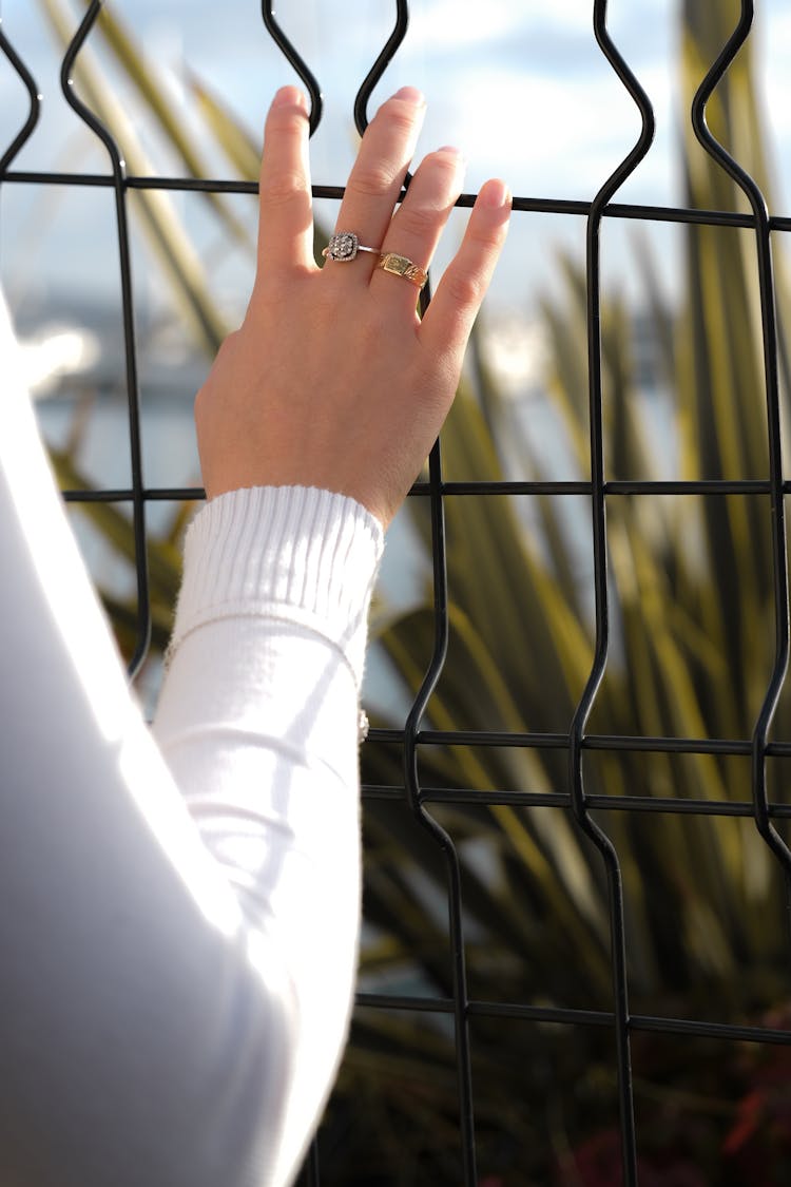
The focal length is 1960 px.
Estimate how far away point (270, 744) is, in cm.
74.8
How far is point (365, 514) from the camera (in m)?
0.860
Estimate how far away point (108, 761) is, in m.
0.664
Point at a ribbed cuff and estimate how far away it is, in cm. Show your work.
Location: (283, 562)
Edges: (185, 558), (378, 568)
Size in pixels = √((378 − 185)² + (568 − 558)²) = 193 px
Real size ≈ 8.0 cm
Distance = focal length × real size / size in pixels = 1960 × 8.0 / 193 = 81.2 cm
